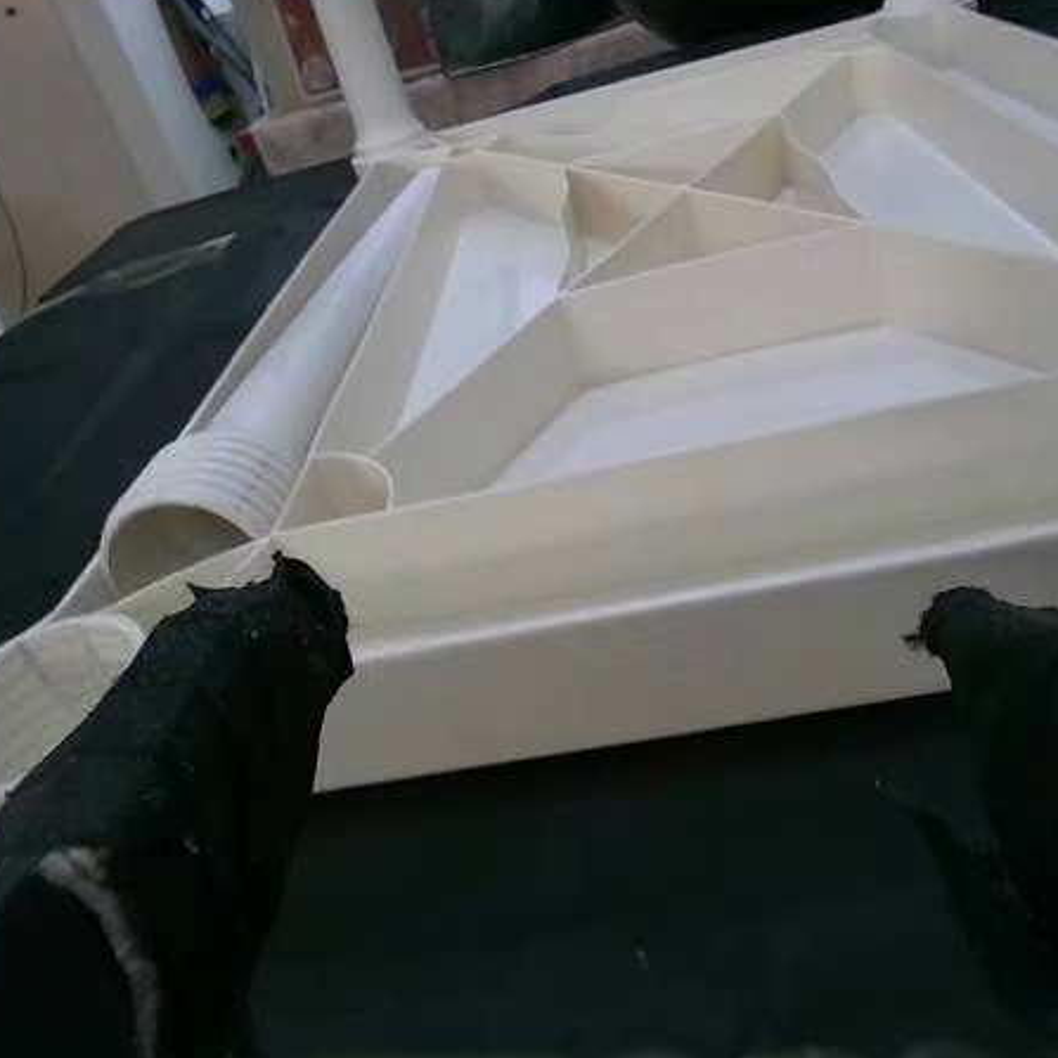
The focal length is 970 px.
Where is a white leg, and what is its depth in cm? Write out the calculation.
Location: (386, 124)
Edge pixels: (327, 45), (381, 29)
Apparent size = √((381 - 327)² + (45 - 29)²) = 56 px
Actual size ≈ 3.2 cm
Distance from the camera = focal length × actual size / apparent size = 970 × 3.2 / 56 = 55.4 cm
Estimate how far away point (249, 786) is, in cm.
7.6
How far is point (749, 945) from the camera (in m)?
0.149
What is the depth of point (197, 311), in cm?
52.3
